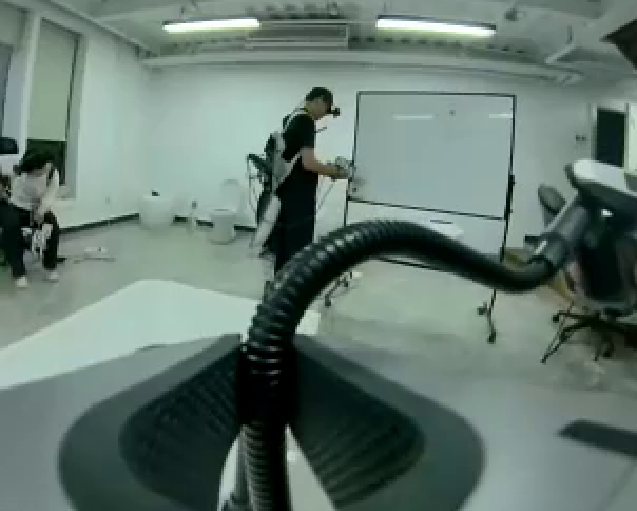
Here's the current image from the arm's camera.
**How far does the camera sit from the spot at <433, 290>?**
115.2 in

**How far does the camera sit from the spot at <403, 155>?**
87.7 in

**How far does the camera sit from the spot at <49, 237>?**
74.7 in

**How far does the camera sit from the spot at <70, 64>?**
97.4 in

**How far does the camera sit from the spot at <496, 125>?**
76.5 in

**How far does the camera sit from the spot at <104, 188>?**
134.0 in

